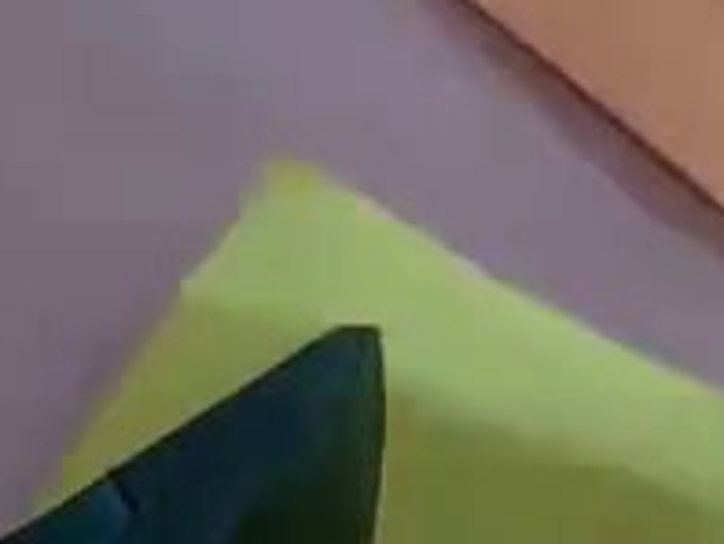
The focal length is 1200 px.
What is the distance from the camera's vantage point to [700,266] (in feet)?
0.40

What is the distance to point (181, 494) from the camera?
2.93 inches

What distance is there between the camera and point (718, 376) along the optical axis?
121mm

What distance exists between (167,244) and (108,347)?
0.039 feet

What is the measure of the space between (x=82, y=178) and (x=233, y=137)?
0.052 feet

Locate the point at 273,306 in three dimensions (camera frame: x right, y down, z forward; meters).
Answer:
(-0.008, 0.003, 0.124)

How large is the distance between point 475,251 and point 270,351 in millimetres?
23

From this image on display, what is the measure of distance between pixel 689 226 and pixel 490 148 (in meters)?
0.02

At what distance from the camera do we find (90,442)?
122 millimetres

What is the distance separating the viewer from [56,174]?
13.0 cm

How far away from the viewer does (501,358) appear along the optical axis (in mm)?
122

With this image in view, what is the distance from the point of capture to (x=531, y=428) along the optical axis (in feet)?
0.40

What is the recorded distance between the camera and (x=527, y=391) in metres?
0.12

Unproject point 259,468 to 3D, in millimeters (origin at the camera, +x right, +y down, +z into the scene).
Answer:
(-6, 12, 78)

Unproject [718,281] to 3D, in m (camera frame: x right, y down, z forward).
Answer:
(0.038, 0.001, 0.122)

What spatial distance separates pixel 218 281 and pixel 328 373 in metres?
0.03

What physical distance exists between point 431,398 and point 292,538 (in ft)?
0.14

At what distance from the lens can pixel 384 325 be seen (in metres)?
0.12
